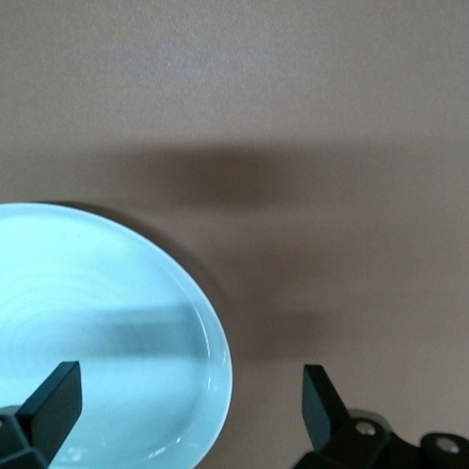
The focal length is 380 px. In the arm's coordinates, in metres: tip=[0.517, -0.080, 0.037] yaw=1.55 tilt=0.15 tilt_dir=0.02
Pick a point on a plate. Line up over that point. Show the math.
Plate: at (42, 322)
Spot straight below the gripper: (198, 328)
Gap right in the picture ≈ -0.083 m
Gap up in the picture ≈ 0.004 m
Picture right, in the arm's axes = (cos(yaw), sin(yaw)) = (cos(1.55), sin(1.55)) = (0.021, 1.000)
Picture up, in the arm's axes = (-sin(yaw), cos(yaw)) = (-1.000, 0.021)
Move = gap right × picture right + gap up × picture up = -0.083 × (0.021, 1.000) + 0.004 × (-1.000, 0.021) = (-0.006, -0.083) m
Target = tip + move = (0.517, -0.080) + (-0.006, -0.083) = (0.511, -0.163) m
Length of the move = √((-0.006)² + (-0.083)²) = 0.083 m
Lined up before the move (within 0.02 m)? 0.083 ≥ 0.02, so no
